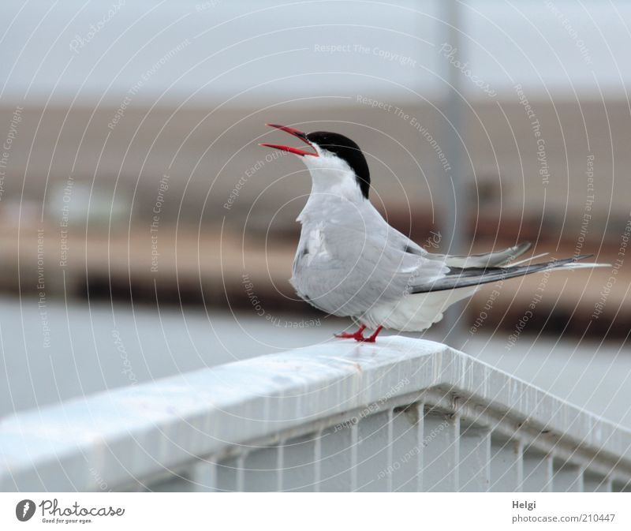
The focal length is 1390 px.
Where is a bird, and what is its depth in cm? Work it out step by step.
Location: (380, 252)
Edges: (262, 145), (598, 266)
Span in pixels = √((598 - 262)² + (266 - 145)²) = 357 px
Actual span ≈ 30.0 cm
Distance from the camera = focal length · actual span / span in pixels = 1390 · 30.0 / 357 = 116.8 cm
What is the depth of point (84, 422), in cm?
80.4
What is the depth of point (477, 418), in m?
1.102
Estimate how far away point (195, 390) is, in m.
0.855
